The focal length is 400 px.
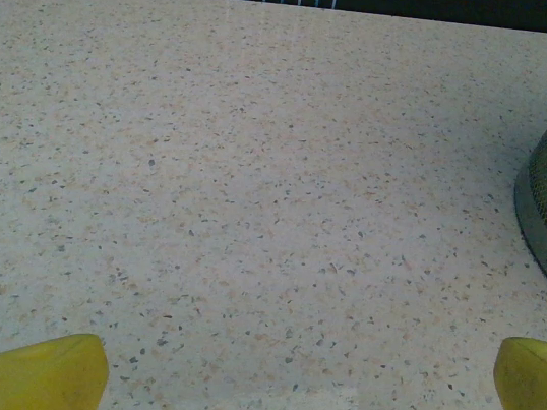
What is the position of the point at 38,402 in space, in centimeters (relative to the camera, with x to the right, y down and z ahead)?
(-4.3, 3.6, 7.2)

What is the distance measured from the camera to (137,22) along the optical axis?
0.346 m

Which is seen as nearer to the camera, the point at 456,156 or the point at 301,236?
the point at 301,236

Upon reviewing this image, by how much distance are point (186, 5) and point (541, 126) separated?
13.08 inches

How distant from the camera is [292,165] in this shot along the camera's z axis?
0.805 feet

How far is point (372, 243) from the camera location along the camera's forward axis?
21.1cm

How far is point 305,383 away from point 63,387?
10.3 centimetres

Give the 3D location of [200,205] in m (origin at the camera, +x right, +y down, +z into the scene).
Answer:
(-0.039, 0.000, 0.216)

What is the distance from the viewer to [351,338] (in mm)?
174

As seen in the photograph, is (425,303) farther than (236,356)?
Yes

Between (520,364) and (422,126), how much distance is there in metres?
0.235

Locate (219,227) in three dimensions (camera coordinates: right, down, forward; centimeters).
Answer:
(-2.8, 1.2, 20.7)

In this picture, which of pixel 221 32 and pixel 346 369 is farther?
pixel 221 32

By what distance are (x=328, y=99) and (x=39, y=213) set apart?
20.4 cm

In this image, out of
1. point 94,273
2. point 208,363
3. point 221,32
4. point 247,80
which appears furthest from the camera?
point 221,32

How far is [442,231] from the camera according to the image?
0.222 metres

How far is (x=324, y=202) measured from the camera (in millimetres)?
227

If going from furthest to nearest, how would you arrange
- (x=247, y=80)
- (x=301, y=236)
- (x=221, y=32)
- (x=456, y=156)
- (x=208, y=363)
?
(x=221, y=32) → (x=247, y=80) → (x=456, y=156) → (x=301, y=236) → (x=208, y=363)

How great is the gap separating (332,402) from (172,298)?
0.082 metres

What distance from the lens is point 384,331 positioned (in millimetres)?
177

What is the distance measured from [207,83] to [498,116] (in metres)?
0.232

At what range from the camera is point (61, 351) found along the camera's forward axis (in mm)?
81

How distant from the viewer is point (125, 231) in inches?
7.87
